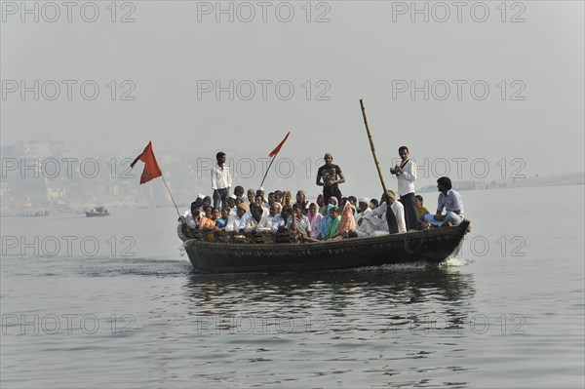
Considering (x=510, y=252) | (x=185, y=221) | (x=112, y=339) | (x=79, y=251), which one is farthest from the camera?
(x=79, y=251)

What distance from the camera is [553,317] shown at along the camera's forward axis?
18750mm

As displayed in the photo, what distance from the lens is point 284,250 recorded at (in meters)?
26.6

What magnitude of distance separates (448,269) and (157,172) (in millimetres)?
9534

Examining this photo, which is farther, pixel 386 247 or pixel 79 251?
pixel 79 251

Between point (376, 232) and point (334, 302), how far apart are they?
4882 millimetres

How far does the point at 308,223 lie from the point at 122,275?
31.2ft

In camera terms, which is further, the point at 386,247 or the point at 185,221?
the point at 185,221

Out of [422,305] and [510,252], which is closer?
[422,305]

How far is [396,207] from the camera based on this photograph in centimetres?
2508

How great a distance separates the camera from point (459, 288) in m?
23.7

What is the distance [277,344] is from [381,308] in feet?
13.5

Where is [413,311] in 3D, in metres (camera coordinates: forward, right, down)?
(19.45, 2.29, 2.21)

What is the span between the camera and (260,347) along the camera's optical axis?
1627cm

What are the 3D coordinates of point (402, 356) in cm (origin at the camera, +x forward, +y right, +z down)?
(1496, 159, 235)

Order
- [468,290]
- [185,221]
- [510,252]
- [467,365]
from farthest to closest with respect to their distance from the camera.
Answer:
[510,252]
[185,221]
[468,290]
[467,365]

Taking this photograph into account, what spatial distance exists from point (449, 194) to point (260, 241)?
530cm

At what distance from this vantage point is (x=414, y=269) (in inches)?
1030

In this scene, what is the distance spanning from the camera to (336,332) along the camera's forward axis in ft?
56.9

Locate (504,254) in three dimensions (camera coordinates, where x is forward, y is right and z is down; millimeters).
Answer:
(39125, 8055, 2296)

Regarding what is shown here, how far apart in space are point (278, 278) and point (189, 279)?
158 inches

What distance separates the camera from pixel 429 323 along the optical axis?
706 inches

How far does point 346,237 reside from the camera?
26016mm
